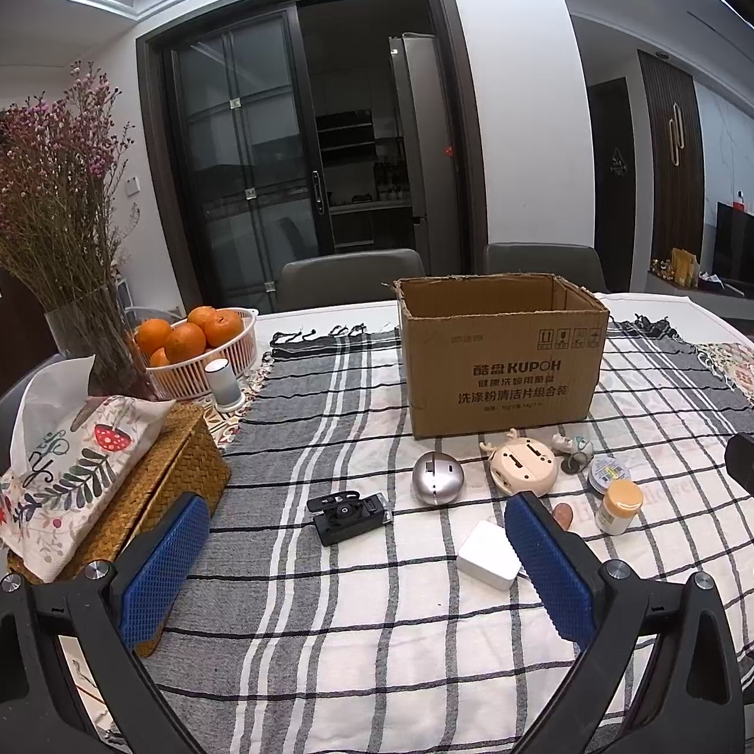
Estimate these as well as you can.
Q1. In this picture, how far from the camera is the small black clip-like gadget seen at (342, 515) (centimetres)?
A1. around 30.5 centimetres

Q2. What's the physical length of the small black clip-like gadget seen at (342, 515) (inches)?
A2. around 2.7 inches

